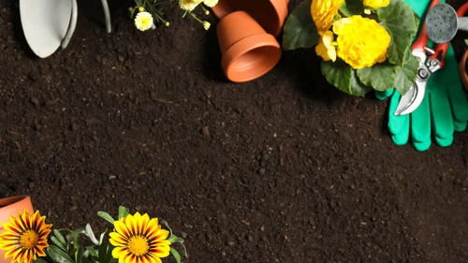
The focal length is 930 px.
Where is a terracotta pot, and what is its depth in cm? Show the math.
Pixel: (245, 48)
Edges: (228, 14), (260, 76)
Size in the image = sqrt((260 - 228)^2 + (76 - 14)^2) = 70 px
Real size: about 10.7 cm
Depth = focal length * real size / size in the image = 930 * 10.7 / 70 = 142.2 cm
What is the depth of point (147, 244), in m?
1.042
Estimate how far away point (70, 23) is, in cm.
141.2
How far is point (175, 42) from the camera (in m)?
1.468
